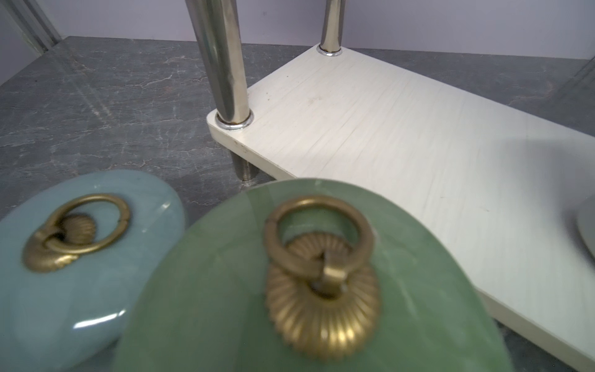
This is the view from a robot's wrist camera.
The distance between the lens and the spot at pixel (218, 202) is 0.199 m.
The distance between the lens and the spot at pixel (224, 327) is 0.045 m.
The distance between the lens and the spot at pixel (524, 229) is 0.129 m.
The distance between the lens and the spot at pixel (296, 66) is 0.227 m.
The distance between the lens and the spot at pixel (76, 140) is 0.233 m.
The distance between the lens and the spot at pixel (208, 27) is 0.115 m.
